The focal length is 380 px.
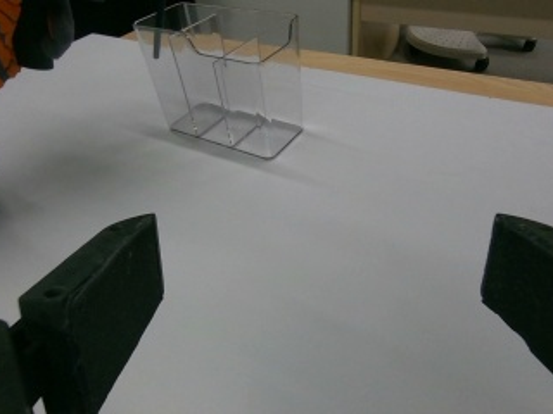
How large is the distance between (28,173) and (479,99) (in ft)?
1.411

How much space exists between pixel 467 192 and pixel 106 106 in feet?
1.249

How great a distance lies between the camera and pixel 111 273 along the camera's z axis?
73mm

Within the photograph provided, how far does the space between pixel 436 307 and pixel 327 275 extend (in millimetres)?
64

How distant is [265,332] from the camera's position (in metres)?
0.206

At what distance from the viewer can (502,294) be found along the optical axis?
0.299 feet

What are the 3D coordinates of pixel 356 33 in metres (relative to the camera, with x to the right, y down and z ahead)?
(0.308, -0.664, 1.421)

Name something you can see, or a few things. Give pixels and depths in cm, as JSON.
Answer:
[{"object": "holder", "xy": [225, 78], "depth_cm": 28.6}]

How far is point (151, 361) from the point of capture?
0.200 m

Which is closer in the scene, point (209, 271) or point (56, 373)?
point (56, 373)

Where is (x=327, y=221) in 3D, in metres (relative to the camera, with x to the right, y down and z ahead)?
(0.036, 0.010, 0.263)

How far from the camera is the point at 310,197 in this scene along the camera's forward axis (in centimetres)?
28.2

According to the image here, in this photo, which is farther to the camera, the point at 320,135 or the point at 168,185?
the point at 320,135

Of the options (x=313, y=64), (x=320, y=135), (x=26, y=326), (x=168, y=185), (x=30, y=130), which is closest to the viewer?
(x=26, y=326)

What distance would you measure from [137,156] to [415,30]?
180.4 cm

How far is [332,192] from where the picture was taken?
11.19 inches

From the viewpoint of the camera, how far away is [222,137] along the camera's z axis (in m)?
0.336

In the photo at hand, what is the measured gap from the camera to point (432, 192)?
0.273m
